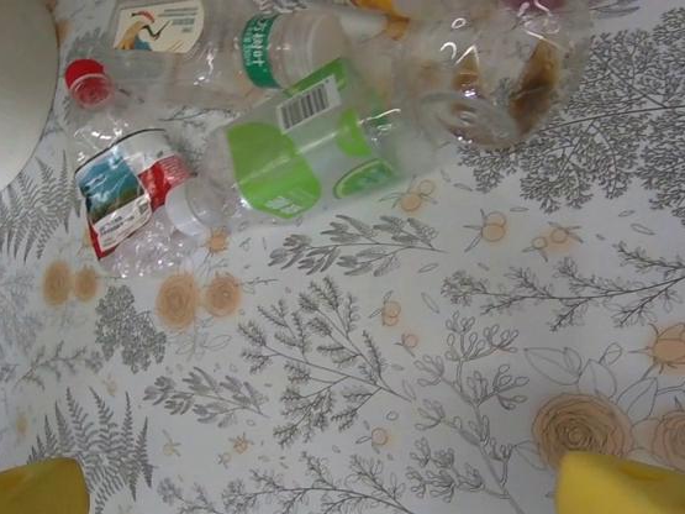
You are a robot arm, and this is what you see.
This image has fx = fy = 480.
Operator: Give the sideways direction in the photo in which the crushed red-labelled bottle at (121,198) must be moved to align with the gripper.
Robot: Right
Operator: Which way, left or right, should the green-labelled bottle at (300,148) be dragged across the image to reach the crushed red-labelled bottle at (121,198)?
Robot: Left
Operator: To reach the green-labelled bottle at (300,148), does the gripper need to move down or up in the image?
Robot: Up
